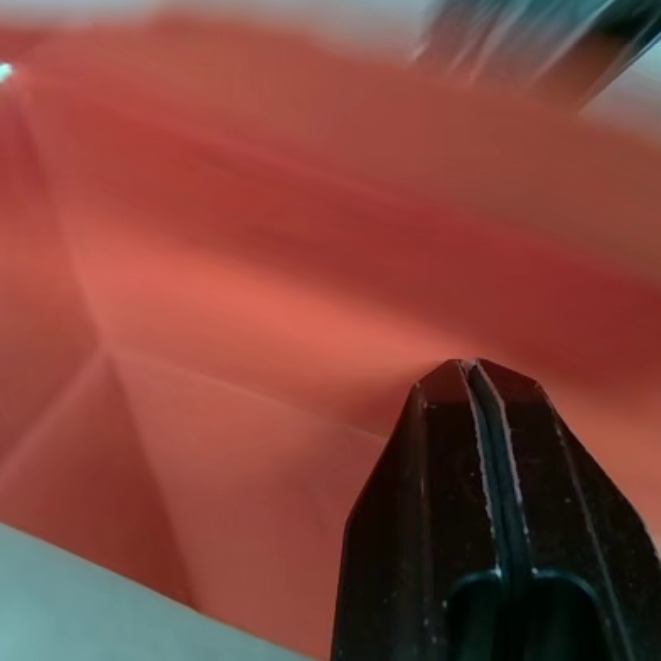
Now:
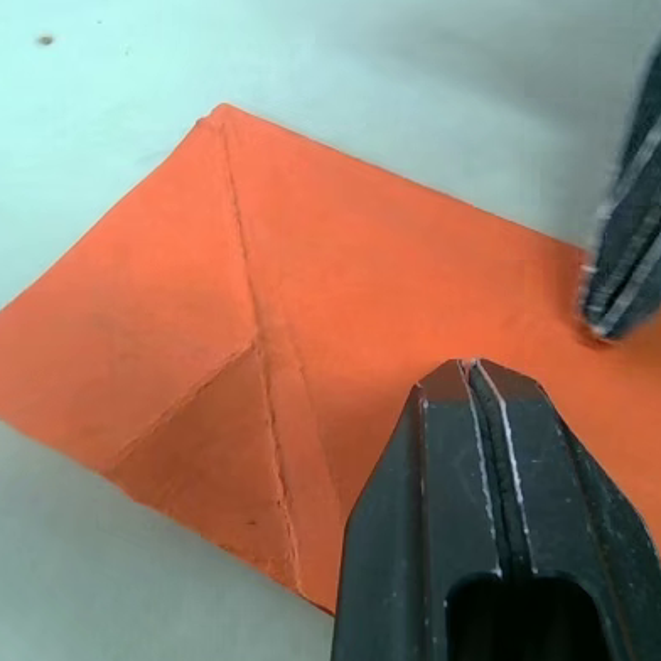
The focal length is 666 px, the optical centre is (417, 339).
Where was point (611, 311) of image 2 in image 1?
moved
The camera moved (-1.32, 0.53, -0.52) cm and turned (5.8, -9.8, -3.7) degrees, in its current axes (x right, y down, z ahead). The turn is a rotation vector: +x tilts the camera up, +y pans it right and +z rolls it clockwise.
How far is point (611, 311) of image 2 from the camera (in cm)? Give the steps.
In image 1: it moved, so can't triangulate
Estimated depth ~ 10.4 cm
